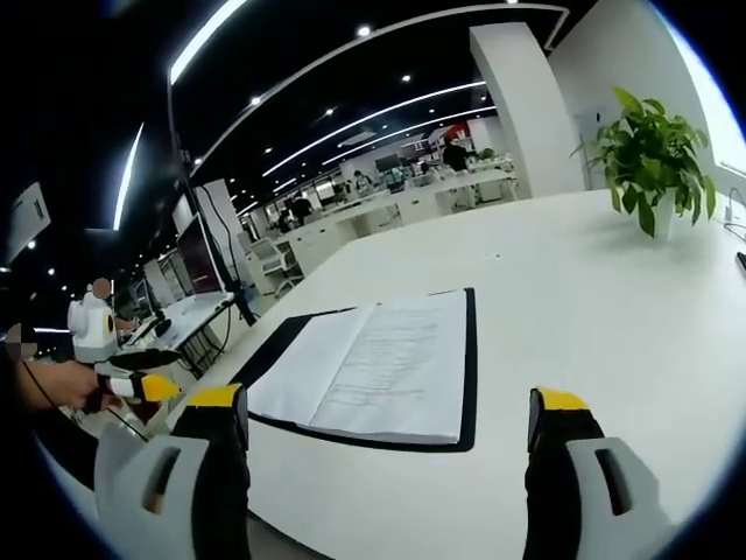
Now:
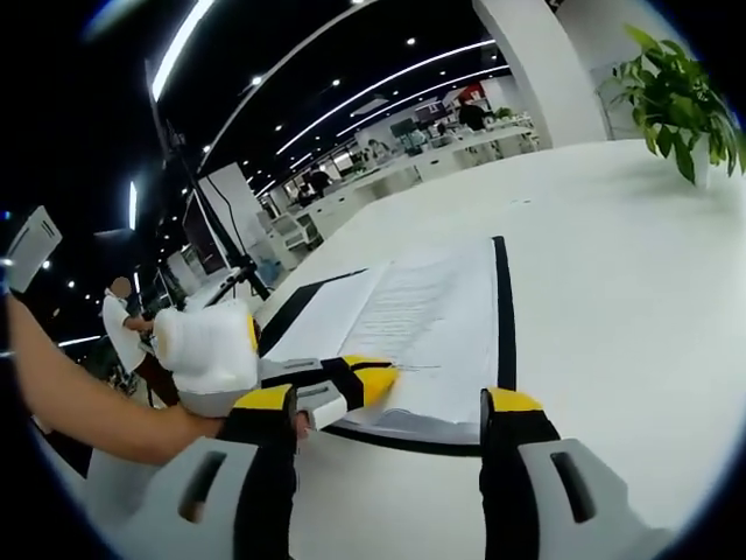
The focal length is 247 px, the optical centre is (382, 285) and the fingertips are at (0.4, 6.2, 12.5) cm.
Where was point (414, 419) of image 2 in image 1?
[400, 429]
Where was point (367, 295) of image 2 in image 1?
[357, 332]
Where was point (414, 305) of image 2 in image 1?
[398, 341]
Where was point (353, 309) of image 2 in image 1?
[344, 343]
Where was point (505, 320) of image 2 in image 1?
[470, 362]
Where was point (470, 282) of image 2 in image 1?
[444, 328]
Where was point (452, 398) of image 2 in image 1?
[430, 416]
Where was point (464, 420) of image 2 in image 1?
[436, 433]
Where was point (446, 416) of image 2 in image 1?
[423, 431]
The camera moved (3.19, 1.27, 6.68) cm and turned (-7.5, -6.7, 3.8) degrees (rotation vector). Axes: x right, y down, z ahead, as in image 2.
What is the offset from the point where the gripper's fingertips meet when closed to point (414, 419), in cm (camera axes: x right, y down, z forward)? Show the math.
Same point in image 1: (400, 429)
Lens distortion: too large to triangulate
Depth by eye ≈ 17.2 cm
Right of the camera ≈ 2.5 cm
Down from the camera ≈ 10.5 cm
From the fingertips = (right, down, depth) - fingertips = (2.5, 10.5, 17.2) - (0.4, 6.2, 12.5) = (2.1, 4.3, 4.7) cm
If I closed now, would that point be between the fingertips? no
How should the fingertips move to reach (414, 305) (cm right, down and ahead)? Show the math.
Same point in image 1: (398, 341)
Lens distortion: small
With the camera's turn undone = (398, 341) rotated by (7.5, 6.7, -3.8) degrees = (429, 306)
Parallax in x = 429 - 414 = 15 px
Pixels from centre = 429 - 382 = 47 px
Depth = (focal length × move right - pixels from centre × move ahead) / parallax = (247 × 3.19 - 47 × 6.68) / 15 = (787.93 - 313.96) / 15 = 473.97 / 15 = 31.6 cm
Right of the camera = (x - centre x) × depth / focal length = (414 - 382) × 31.6 / 247 = 4.1 cm
Down from the camera = (y - centre y) × depth / focal length = (305 - 285) × 31.6 / 247 = 2.6 cm
From the fingertips = (right, down, depth) - fingertips = (4.1, 2.6, 31.6) - (0.4, 6.2, 12.5) = (3.7, -3.6, 19.1) cm
If I closed now, would that point be between the fingertips? no
